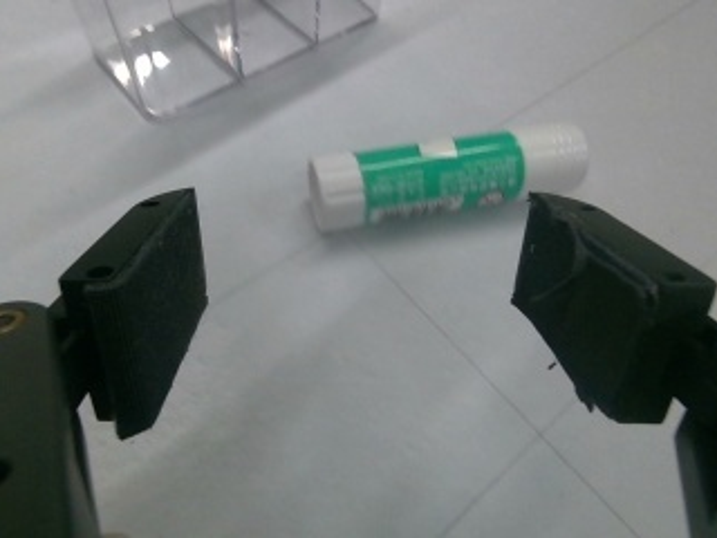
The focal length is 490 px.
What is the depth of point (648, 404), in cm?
8.0
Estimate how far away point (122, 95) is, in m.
0.204
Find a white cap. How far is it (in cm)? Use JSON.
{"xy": [552, 144], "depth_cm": 16.8}
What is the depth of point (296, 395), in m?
0.143
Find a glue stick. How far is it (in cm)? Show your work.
Pixel: (469, 173)
Edges: (313, 195), (585, 153)
Apparent span = √((585 - 313)² + (195 - 153)²) = 275 px
True span ≈ 9.7 cm
Depth = focal length × true span / apparent span = 490 × 9.7 / 275 = 17.3 cm
